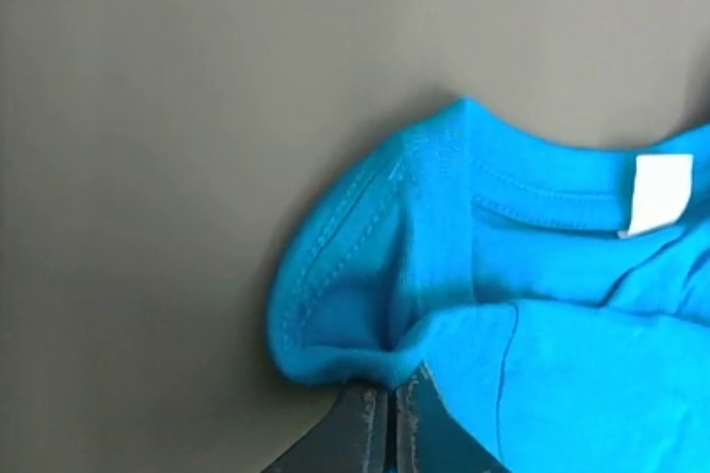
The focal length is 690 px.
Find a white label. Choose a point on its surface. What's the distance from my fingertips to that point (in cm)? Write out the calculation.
Where the fingertips would meet: at (392, 375), depth ≈ 14.9 cm
White label: at (661, 193), depth ≈ 19.5 cm
Forward = object depth - fingertip depth = 19.5 - 14.9 = 4.6 cm
Right of the fingertips ≈ 7.8 cm
Down from the fingertips ≈ -4.6 cm
Distance = √(forward² + right² + down²) = √(4.6² + 7.8² + (-4.6)²) = 10.2 cm
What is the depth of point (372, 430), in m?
0.102
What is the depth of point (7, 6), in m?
0.102
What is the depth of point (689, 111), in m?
0.209
